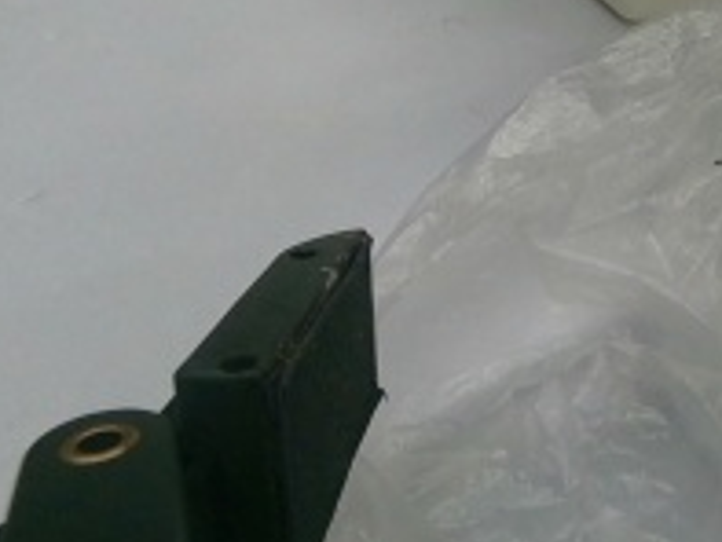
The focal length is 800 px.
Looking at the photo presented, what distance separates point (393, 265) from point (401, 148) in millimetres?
33

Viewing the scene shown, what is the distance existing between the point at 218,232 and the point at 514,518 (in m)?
0.081

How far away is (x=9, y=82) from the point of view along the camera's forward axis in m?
0.202

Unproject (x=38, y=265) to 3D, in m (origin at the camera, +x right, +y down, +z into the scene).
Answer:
(-0.059, -0.001, 0.163)

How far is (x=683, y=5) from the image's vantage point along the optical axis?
17.8 centimetres

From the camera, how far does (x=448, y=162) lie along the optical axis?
167 mm

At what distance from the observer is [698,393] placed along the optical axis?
124 mm

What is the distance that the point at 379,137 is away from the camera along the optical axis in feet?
0.575

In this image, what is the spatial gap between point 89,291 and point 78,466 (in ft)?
0.301

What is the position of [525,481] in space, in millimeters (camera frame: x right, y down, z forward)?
(25, 32, 120)

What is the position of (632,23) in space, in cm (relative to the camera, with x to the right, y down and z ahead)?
(6.8, -6.2, 19.0)

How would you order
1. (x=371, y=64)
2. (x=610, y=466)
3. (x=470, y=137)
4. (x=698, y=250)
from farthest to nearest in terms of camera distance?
1. (x=371, y=64)
2. (x=470, y=137)
3. (x=698, y=250)
4. (x=610, y=466)

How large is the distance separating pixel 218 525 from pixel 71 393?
0.252ft

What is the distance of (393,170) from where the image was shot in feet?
0.552

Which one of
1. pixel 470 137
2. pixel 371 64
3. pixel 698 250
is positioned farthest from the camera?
pixel 371 64

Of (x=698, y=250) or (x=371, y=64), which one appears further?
(x=371, y=64)

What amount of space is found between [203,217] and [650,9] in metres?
0.115

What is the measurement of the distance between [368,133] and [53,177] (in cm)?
6.5

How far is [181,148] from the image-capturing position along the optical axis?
18.0 cm

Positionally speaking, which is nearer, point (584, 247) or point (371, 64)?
point (584, 247)

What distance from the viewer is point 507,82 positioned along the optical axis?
182 millimetres

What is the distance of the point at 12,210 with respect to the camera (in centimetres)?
17.3
